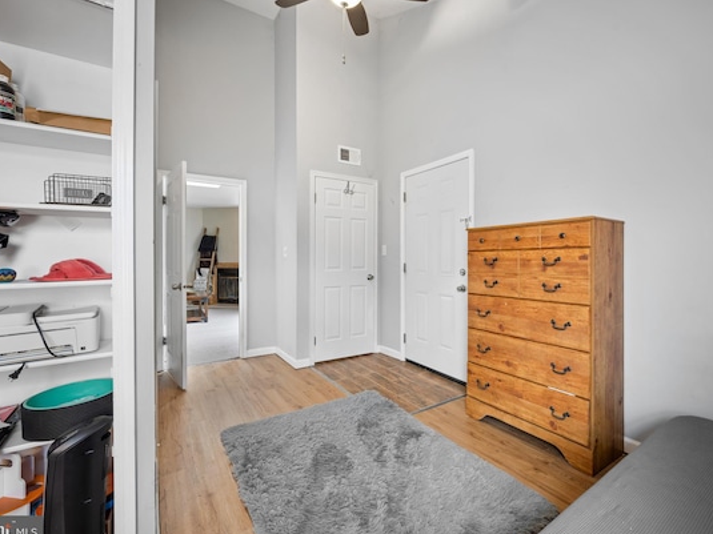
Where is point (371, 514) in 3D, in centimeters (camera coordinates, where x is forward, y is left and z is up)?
(158, -7, -116)

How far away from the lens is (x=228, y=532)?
61.5 inches

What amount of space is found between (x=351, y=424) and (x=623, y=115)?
8.88 feet

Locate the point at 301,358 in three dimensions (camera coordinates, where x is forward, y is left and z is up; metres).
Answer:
(3.73, 0.59, -1.01)

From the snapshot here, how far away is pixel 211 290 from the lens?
822 centimetres

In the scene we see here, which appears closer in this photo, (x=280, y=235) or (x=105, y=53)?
(x=105, y=53)

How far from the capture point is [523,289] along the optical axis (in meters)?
2.08

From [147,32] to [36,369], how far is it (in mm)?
1611

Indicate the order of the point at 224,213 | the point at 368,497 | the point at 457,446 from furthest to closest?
the point at 224,213
the point at 457,446
the point at 368,497

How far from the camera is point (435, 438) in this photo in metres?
2.18

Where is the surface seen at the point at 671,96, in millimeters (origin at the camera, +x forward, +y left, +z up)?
(1750, -1775, 963)

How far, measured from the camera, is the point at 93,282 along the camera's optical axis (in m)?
1.48

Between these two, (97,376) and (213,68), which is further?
(213,68)

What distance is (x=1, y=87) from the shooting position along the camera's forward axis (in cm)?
144

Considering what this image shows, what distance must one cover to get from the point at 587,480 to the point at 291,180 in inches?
141

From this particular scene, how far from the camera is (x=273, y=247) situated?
14.0 feet

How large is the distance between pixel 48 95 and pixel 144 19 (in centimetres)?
77

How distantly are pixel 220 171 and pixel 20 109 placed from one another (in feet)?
7.79

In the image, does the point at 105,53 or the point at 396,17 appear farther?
the point at 396,17

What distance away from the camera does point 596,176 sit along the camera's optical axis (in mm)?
2096

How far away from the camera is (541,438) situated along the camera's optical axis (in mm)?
2018

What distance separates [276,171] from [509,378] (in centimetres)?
346

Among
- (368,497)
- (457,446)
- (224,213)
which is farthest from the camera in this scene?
(224,213)
